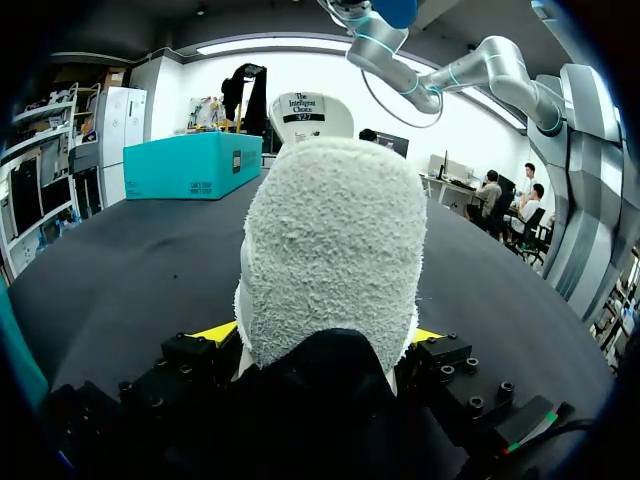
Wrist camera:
Query: Work out how far pixel x=286, y=311 is from the camera's viewpoint. Answer in a sentence.
Result: It's about 0.065 metres away.
Query: How much farther into the scene does pixel x=264, y=142 lie than the sneaker at x=335, y=251? Tell me briefly.
Result: 2.359 metres more distance.
Query: Give me the depth of pixel x=355, y=351. Answer in a sentence.
Result: It's about 0.061 metres away.
Query: What's the camera's distance to pixel x=265, y=333? Answer in a sentence.
Result: It's about 0.067 metres away.
Query: Straight-line distance, pixel x=286, y=311 to the sneaker at x=335, y=251? Tell me briefly.
Result: Estimated: 0.025 metres.
Query: quick check: pixel x=160, y=179 or pixel x=479, y=309 closer to cam? Answer in a sentence.
Result: The closer one is pixel x=479, y=309.
Query: What depth does the camera see pixel x=441, y=131 at? Tell me briefly.
Result: 2.710 metres from the camera.
Query: Based on this photo, what's the distance between pixel x=441, y=131 and pixel x=479, y=309? Tell me briefly.
Result: Roughly 3.720 metres.
